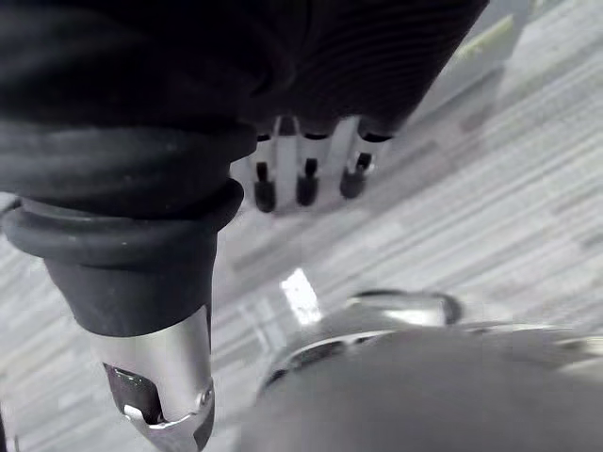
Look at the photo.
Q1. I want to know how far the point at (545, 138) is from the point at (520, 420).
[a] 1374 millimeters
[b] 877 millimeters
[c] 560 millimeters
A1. [c] 560 millimeters

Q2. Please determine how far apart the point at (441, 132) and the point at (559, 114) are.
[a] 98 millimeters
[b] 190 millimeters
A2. [b] 190 millimeters

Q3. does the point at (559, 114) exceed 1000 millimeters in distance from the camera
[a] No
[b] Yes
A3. [a] No

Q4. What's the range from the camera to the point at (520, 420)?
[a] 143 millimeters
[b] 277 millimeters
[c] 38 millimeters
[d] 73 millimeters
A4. [a] 143 millimeters

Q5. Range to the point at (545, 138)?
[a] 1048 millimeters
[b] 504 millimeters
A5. [b] 504 millimeters

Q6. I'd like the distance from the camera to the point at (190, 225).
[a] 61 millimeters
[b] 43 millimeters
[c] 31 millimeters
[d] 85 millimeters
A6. [a] 61 millimeters

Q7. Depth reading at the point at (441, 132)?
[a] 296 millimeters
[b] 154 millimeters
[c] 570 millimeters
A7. [c] 570 millimeters

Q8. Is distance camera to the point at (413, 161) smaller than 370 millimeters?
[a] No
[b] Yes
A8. [a] No

